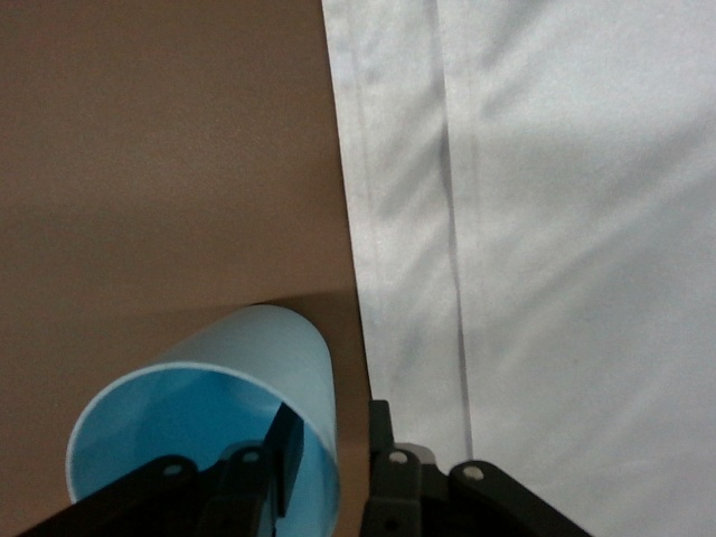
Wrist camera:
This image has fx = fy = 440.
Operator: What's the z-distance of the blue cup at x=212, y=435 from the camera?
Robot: 178 mm.
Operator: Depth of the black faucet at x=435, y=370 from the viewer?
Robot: Can't see any black faucet.
